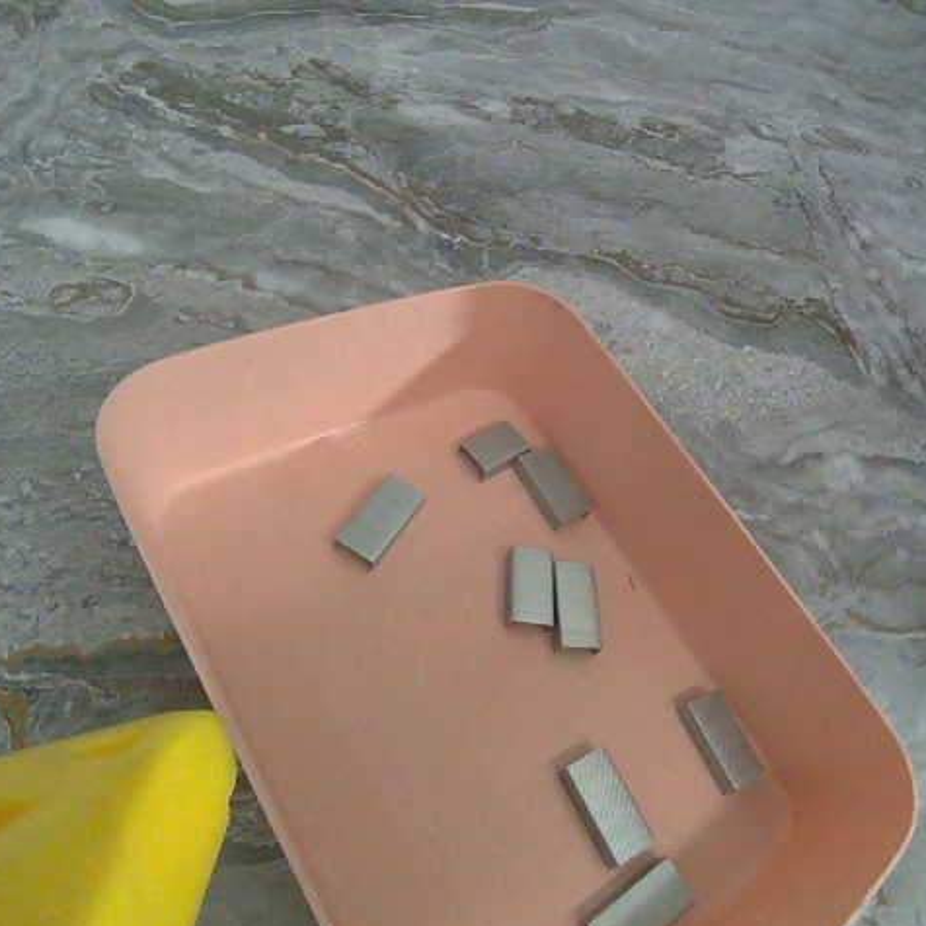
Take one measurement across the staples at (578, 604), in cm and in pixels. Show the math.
Physical span ≈ 2.5 cm
Edges: (578, 562), (578, 648)
Span in the image = 648 - 562 = 86 px
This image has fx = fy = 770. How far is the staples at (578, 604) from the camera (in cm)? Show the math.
Distance from the camera = focal length · physical span / span in the image = 770 · 2.5 / 86 = 22.4 cm
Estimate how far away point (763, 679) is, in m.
0.21
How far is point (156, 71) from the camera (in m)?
0.29
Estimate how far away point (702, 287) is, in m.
0.33
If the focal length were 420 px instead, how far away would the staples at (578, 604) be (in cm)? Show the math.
Distance from the camera = focal length · physical span / span in the image = 420 · 2.5 / 86 = 12.2 cm
